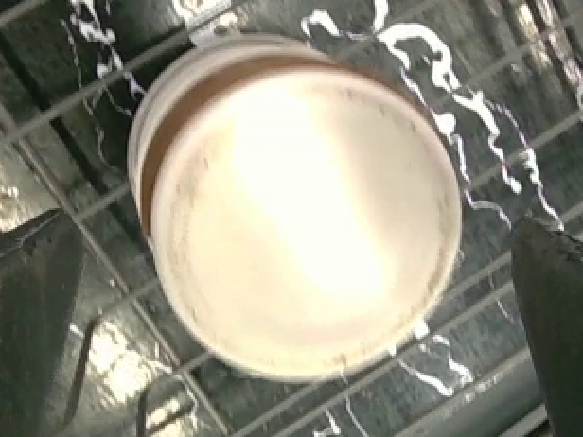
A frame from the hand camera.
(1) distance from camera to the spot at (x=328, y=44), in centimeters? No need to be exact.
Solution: 25 cm.
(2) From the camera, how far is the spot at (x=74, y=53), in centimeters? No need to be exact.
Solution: Roughly 23 cm from the viewpoint.
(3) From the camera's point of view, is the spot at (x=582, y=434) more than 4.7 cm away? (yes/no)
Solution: Yes
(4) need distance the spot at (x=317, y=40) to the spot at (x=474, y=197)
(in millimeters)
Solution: ~84 mm
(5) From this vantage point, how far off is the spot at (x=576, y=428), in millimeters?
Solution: 120 mm.
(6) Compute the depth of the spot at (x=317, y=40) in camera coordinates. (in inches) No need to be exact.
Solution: Roughly 10 in.
